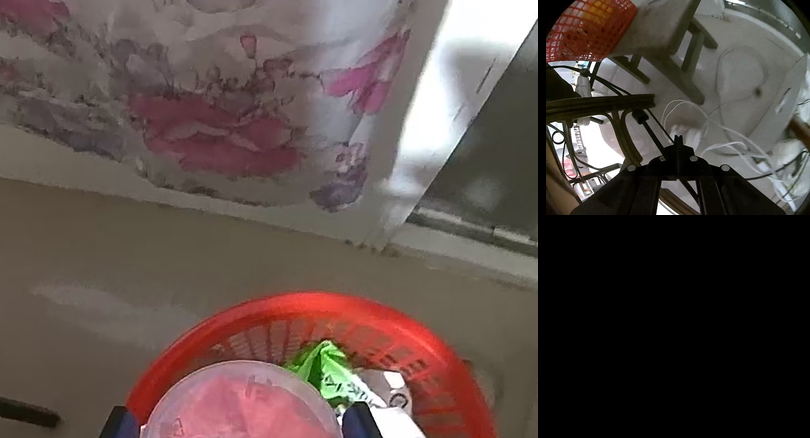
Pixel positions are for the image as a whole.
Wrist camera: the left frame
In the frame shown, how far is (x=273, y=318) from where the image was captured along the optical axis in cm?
25.9

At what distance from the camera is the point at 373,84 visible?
0.803 feet

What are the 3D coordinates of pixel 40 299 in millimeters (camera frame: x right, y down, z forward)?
(-345, 114, 677)

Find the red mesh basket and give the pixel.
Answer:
(468, 414)

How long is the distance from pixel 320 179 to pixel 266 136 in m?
0.061

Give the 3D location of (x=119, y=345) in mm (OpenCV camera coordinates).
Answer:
(-210, 175, 652)

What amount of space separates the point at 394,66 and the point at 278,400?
205 mm

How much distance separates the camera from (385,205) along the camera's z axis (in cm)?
57.1

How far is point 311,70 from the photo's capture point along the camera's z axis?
222 millimetres

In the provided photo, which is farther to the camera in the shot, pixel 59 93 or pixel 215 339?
pixel 59 93

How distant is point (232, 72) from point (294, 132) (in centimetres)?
5.5

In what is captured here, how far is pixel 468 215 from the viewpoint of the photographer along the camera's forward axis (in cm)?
59.9

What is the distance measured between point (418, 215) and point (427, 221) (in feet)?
0.071

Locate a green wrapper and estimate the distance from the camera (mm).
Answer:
(324, 369), 288 mm

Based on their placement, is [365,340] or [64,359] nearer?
[365,340]

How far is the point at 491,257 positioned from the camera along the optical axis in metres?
0.675

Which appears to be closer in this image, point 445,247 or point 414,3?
point 414,3

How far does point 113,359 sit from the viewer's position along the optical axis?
0.645 m

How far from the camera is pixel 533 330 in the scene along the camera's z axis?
0.671 metres
